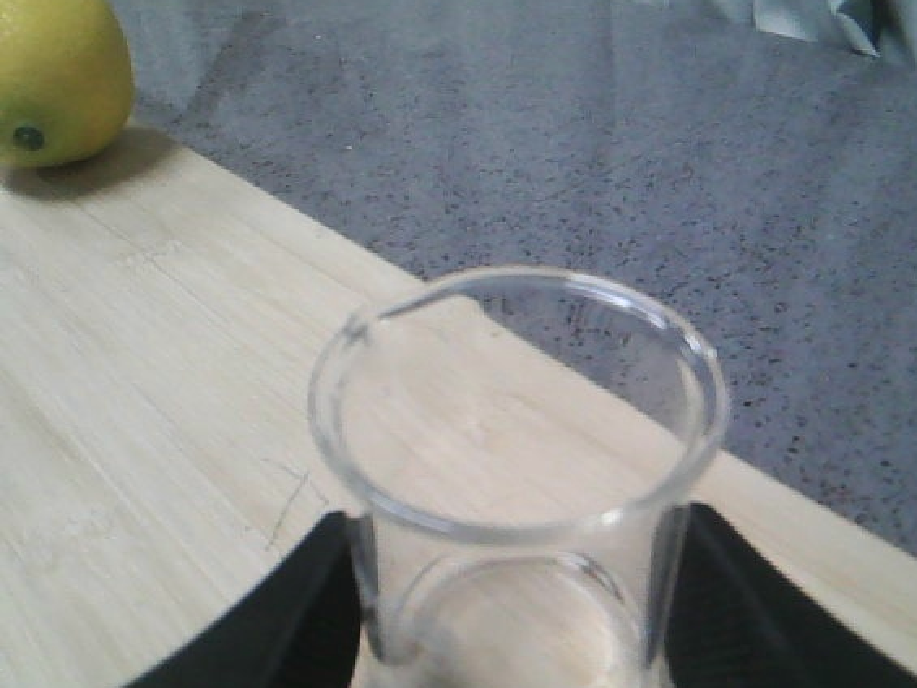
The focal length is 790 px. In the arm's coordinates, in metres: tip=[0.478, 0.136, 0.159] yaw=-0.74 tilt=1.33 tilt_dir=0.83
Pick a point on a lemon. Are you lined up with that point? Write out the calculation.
Lemon: at (67, 73)
Spot straight below the gripper: (531, 623)
Offset right in the picture ≈ -0.144 m
Offset up in the picture ≈ 0.188 m
Picture right, in the arm's axes = (cos(yaw), sin(yaw)) = (cos(-0.74), sin(-0.74)) = (0.738, -0.674)
Picture up, in the arm's axes = (-sin(yaw), cos(yaw)) = (0.674, 0.738)
Move = offset right · picture right + offset up · picture up = -0.144 · (0.738, -0.674) + 0.188 · (0.674, 0.738) = (0.020, 0.236) m
Target = tip + move = (0.478, 0.136) + (0.020, 0.236) = (0.498, 0.372) m
Distance to move = √(0.020² + 0.236²) = 0.237 m
Lined up (within 0.02 m)? 0.237 ≥ 0.02, so no
